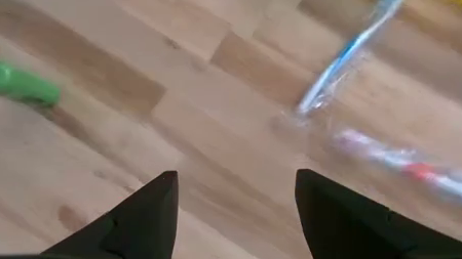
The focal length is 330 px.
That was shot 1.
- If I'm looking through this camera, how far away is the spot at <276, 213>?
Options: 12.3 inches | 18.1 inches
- 12.3 inches
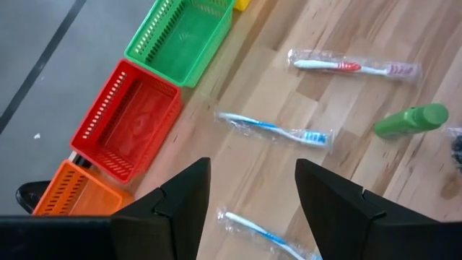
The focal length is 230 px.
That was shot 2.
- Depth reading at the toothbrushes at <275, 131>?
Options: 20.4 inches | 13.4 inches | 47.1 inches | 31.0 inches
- 13.4 inches
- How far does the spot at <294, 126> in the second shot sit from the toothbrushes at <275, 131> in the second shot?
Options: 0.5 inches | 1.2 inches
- 1.2 inches
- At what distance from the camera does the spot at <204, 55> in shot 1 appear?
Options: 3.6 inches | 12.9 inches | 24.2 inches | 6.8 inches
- 12.9 inches
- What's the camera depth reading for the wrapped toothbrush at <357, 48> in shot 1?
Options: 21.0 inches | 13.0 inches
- 13.0 inches
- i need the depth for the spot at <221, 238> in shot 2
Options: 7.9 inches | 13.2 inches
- 13.2 inches
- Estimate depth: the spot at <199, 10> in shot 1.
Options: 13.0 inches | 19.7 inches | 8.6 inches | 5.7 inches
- 13.0 inches
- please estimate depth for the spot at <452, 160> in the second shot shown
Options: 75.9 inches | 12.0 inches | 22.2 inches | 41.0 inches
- 12.0 inches
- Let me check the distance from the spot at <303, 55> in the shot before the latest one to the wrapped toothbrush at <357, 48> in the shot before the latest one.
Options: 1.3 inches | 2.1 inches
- 2.1 inches
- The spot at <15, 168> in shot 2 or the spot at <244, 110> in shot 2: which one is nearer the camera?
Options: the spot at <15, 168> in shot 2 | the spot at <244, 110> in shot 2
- the spot at <244, 110> in shot 2
